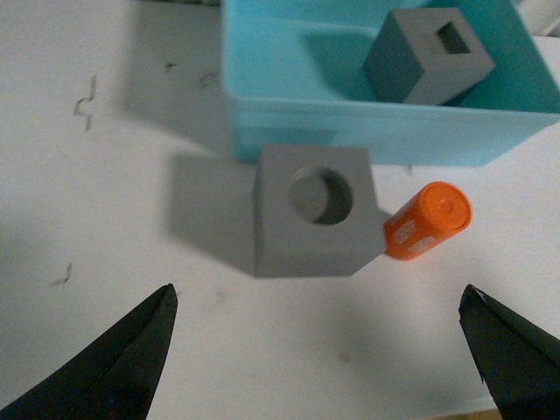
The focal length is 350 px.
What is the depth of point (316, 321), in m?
0.306
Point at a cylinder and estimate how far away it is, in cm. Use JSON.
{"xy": [426, 220], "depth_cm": 27.3}
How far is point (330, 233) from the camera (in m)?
0.253
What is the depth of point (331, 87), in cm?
41.9
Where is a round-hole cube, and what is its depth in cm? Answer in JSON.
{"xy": [313, 211], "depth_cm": 27.0}
